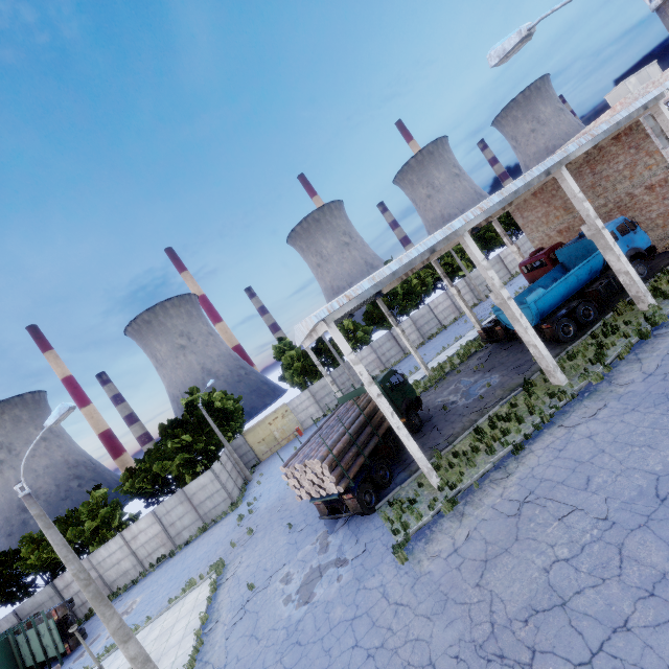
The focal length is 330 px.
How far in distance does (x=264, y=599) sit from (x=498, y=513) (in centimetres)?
1002

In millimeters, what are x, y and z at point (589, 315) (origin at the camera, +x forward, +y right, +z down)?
(17672, 13447, -1022)

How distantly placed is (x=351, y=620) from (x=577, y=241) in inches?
846

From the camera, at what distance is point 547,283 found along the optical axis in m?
20.4

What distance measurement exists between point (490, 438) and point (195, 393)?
117 ft

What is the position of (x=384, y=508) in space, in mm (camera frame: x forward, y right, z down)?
(14172, 2104, 7374)

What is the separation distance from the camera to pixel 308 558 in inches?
561

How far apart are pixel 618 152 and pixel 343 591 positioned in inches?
1051

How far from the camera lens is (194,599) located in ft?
56.8

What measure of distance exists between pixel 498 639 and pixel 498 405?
1020 cm

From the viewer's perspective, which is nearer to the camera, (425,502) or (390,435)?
(425,502)

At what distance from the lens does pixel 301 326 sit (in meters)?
16.3

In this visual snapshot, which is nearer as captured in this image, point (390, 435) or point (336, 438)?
point (336, 438)

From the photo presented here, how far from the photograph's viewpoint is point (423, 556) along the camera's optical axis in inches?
411

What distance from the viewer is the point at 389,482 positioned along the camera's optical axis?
15586 millimetres

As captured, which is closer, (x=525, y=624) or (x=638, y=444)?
(x=525, y=624)

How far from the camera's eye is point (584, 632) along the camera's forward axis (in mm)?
6316

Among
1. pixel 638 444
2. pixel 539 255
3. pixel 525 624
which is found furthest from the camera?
pixel 539 255

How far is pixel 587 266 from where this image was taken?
1805 cm

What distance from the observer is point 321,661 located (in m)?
9.30

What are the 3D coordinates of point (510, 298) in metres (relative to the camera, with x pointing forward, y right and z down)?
(14.22, 7.49, -1.53)

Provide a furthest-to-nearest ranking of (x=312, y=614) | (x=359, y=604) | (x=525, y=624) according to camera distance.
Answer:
(x=312, y=614)
(x=359, y=604)
(x=525, y=624)

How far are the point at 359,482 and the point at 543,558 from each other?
751cm
